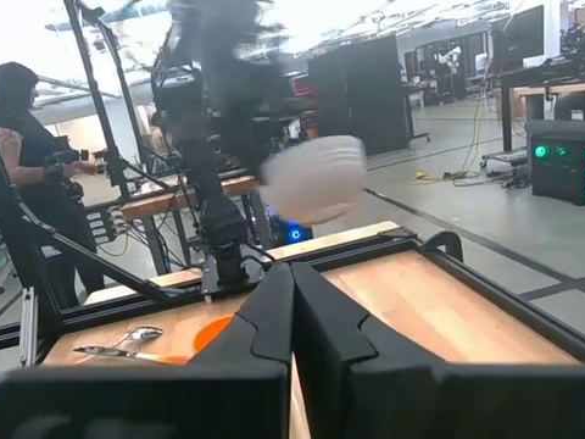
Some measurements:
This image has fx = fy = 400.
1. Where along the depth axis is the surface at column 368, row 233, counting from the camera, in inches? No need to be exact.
37 in
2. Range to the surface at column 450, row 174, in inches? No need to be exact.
191 in
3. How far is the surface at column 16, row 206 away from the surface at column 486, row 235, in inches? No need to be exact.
122 in
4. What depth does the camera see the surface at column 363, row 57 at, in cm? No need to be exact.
530 cm
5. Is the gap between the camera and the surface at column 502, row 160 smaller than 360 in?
Yes
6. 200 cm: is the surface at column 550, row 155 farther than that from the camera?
Yes
